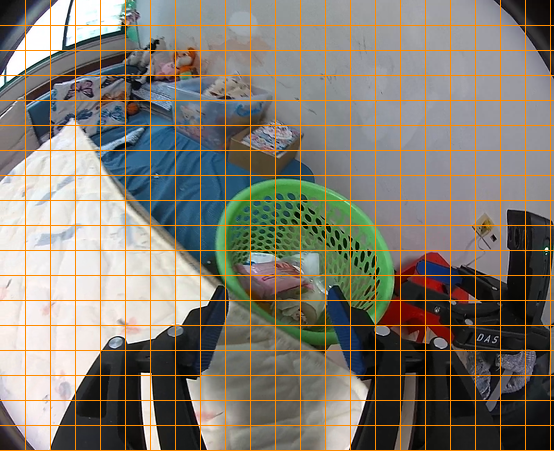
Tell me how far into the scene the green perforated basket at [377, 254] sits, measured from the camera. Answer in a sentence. Its depth is about 32.8 cm.
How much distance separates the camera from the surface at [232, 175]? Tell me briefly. Depth: 75.7 cm.
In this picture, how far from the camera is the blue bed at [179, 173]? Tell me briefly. Depth: 70.4 cm.
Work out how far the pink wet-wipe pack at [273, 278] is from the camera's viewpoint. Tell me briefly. 31.0 cm.
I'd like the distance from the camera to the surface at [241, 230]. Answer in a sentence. That's 35.1 cm.
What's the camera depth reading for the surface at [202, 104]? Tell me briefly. Around 70.0 cm.
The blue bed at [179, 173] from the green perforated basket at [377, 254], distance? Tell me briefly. Straight line: 69.4 cm.
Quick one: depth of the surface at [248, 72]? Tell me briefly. Somewhere near 80.0 cm.
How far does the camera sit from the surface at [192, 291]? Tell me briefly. Around 17.5 cm.
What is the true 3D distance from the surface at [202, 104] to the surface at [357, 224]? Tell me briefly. Roughly 75.2 cm in a straight line.
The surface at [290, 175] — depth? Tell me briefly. Around 85.5 cm.
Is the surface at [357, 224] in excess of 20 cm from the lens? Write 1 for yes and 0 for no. 1
